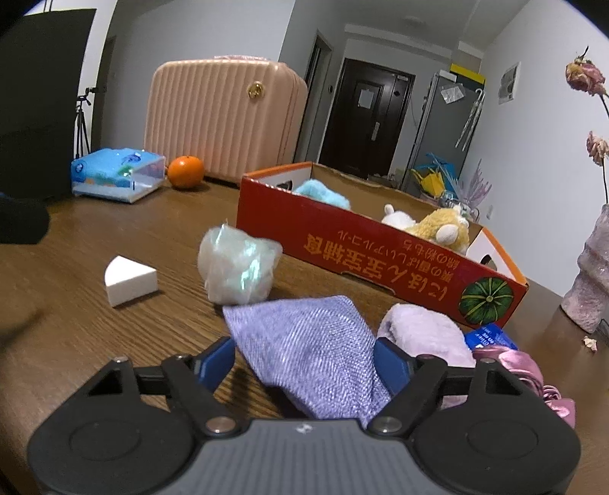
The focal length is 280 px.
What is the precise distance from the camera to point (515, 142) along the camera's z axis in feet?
4.064

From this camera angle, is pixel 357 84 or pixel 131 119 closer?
pixel 131 119

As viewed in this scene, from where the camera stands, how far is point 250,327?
0.141 metres

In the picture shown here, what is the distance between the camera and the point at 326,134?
14.117 feet

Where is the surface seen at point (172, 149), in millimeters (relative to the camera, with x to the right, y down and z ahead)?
(-256, -242, 468)

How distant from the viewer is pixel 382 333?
199 mm

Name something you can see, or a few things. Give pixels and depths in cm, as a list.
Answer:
- table (114, 343): 15.3 cm
- purple cloth (305, 343): 12.8 cm
- pink cloth (423, 331): 15.1 cm
- red box (362, 248): 26.9 cm
- white wedge sponge (129, 280): 18.2 cm

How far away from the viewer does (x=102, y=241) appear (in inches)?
9.62

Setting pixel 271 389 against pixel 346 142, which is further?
pixel 346 142

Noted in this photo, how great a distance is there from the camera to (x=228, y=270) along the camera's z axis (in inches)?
6.91

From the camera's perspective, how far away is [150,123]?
0.453 meters

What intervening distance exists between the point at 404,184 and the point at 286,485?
10.096 ft

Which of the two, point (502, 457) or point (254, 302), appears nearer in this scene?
point (502, 457)

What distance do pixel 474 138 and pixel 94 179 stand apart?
2.949 m

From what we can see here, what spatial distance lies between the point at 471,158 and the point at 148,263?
109.37 inches

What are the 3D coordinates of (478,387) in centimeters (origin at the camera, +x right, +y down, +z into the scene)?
(5.0, 3.3, 6.6)

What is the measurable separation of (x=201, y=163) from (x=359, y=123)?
4419 millimetres

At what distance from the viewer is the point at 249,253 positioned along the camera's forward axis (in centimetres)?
18.4
